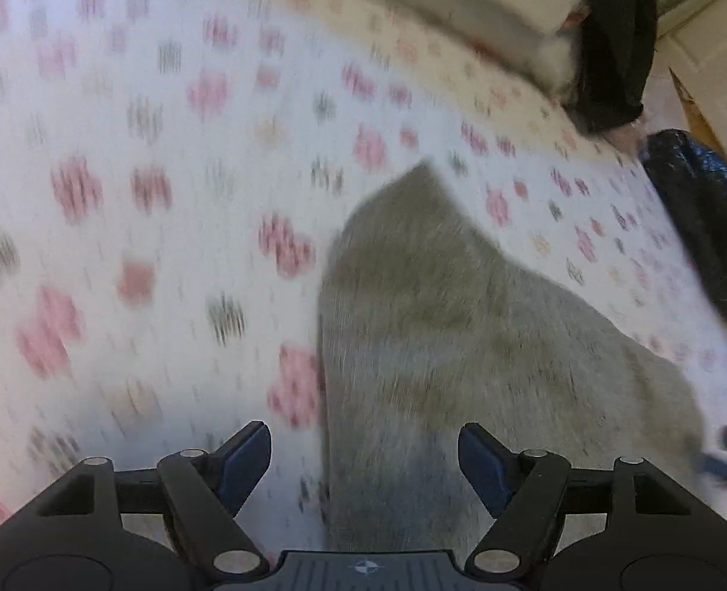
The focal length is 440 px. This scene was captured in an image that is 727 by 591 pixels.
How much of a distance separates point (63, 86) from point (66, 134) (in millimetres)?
45

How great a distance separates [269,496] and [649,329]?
386 millimetres

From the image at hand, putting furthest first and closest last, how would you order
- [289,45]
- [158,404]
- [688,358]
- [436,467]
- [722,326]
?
[722,326], [688,358], [289,45], [436,467], [158,404]

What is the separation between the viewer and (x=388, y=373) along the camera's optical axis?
0.18 metres

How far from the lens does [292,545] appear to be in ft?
0.45

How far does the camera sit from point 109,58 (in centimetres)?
21.0

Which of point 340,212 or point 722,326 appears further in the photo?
point 722,326

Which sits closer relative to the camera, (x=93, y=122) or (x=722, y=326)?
(x=93, y=122)

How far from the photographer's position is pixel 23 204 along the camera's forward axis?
0.14 m

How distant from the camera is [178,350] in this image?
0.509 ft

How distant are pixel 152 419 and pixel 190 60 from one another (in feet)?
0.73

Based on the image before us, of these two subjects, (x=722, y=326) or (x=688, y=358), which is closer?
(x=688, y=358)

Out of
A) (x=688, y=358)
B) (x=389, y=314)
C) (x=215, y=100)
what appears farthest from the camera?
(x=688, y=358)

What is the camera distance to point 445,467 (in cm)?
16.7

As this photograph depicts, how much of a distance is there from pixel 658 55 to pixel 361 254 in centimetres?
126.8

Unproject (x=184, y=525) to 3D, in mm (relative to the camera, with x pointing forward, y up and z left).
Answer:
(65, -40, 32)

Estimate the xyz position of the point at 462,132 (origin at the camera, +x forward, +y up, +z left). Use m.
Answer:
(0.335, 0.134, -0.080)

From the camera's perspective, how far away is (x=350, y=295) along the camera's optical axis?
0.20 m

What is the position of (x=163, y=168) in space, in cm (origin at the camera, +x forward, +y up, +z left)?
(18.8, 6.2, 9.6)

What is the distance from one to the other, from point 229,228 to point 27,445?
126 millimetres

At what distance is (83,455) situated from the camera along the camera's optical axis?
0.12 m

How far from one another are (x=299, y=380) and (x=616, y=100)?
524 mm

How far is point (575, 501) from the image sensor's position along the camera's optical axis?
83 millimetres
